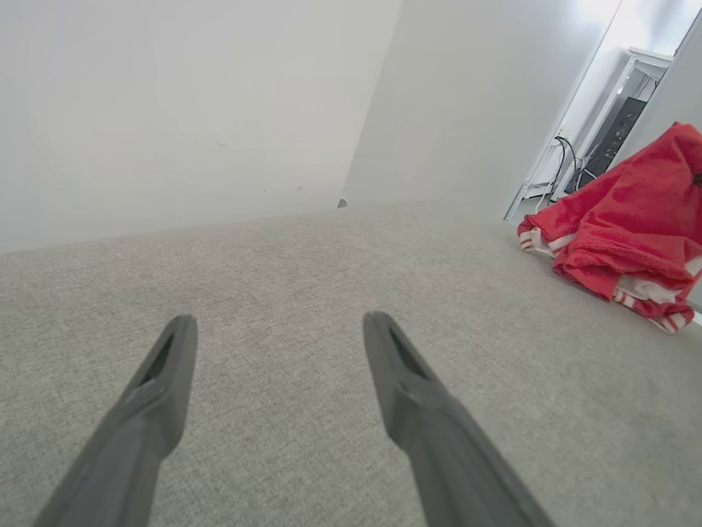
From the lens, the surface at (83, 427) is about 14.6 centimeters away.
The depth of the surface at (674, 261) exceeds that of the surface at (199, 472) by 27.1 centimeters.
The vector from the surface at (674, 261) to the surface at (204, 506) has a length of 44.8 centimeters.
